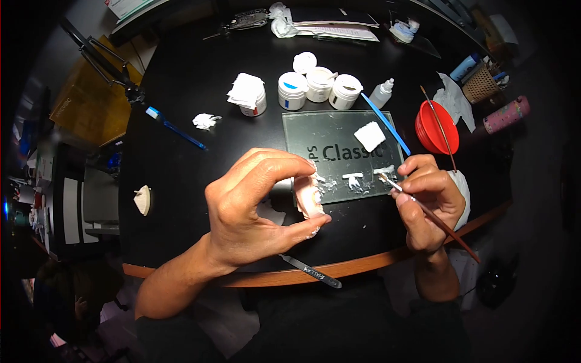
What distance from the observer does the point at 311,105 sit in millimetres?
304

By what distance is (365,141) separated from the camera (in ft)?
0.901

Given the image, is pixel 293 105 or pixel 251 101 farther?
pixel 293 105

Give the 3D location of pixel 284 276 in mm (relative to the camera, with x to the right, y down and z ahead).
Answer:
(-7, 131, 251)

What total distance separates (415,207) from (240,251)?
0.172m

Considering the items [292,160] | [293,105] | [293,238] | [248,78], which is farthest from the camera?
[293,105]

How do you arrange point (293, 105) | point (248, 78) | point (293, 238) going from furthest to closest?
point (293, 105)
point (248, 78)
point (293, 238)

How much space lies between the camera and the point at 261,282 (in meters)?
0.247

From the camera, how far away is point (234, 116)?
292mm

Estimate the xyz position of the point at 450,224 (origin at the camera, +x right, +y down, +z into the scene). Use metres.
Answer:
(0.172, 0.039, 0.139)

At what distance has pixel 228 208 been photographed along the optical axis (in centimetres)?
13.1

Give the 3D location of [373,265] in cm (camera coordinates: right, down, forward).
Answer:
(13.4, 12.3, 25.4)

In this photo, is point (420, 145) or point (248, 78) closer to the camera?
point (248, 78)

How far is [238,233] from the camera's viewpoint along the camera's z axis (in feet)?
0.474

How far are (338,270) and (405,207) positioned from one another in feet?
0.487

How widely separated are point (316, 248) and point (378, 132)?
213mm

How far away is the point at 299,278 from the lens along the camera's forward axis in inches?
9.93

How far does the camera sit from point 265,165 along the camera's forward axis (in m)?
0.133

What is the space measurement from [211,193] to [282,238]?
3.00 inches

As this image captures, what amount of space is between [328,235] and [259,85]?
9.62 inches

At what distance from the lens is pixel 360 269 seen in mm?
255

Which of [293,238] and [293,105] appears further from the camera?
[293,105]

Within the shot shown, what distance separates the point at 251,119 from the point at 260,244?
0.700 ft
